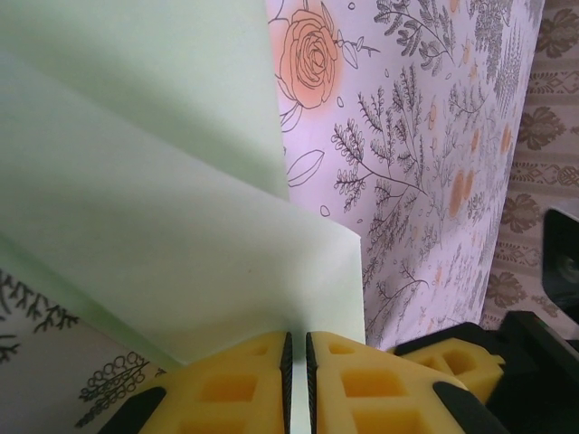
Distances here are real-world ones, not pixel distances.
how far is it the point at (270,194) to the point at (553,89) My estimate is 0.637 metres.
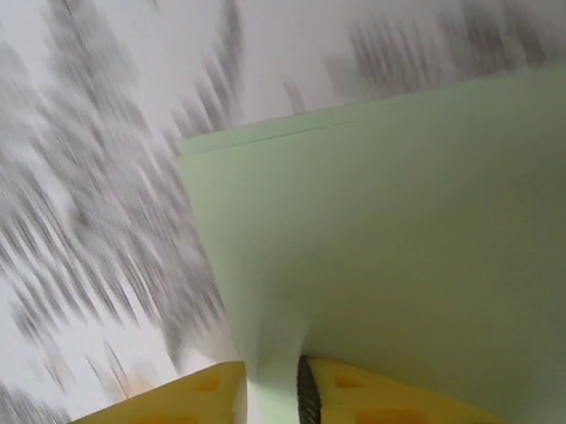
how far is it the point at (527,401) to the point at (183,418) My estimate is 0.059 metres.
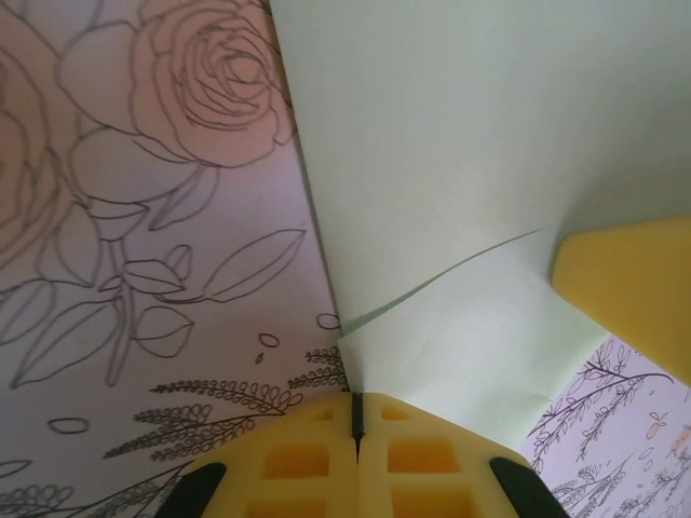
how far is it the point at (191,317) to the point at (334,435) My estimate is 0.032 metres.
